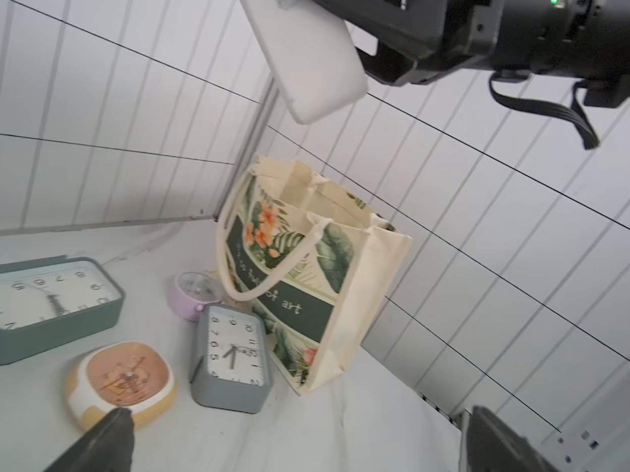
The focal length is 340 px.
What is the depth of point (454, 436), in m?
0.607
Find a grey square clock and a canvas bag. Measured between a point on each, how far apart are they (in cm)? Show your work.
Grey square clock: at (229, 366), depth: about 43.8 cm
Canvas bag: at (309, 252), depth: about 48.2 cm
Gap across the image: about 17.2 cm
Depth gap = 48.2 - 43.8 = 4.4 cm
Distance = sqrt(gap across the image^2 + depth gap^2) = sqrt(17.2^2 + 4.4^2) = 17.8 cm
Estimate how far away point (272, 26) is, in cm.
18.8
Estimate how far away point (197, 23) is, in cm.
61.0
